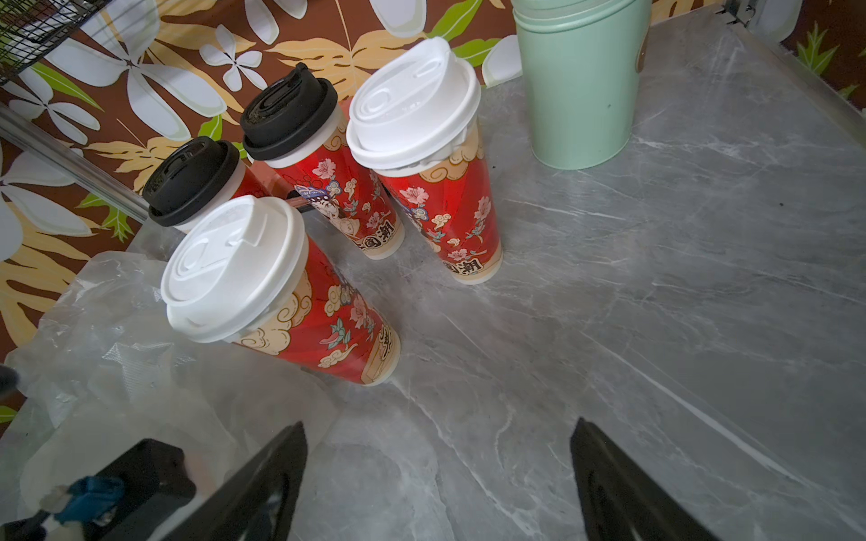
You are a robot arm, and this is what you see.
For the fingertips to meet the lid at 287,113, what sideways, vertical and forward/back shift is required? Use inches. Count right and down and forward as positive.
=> (-4.4, -3.3, +7.5)
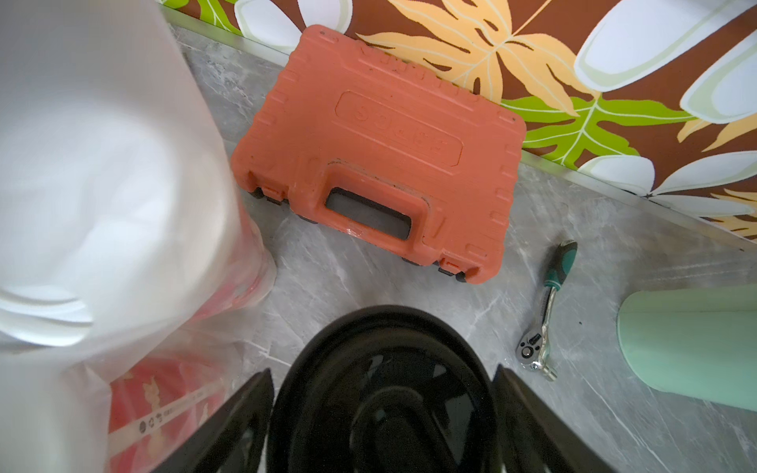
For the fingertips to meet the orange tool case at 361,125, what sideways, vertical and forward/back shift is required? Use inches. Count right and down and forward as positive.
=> (-0.7, -2.4, +8.6)
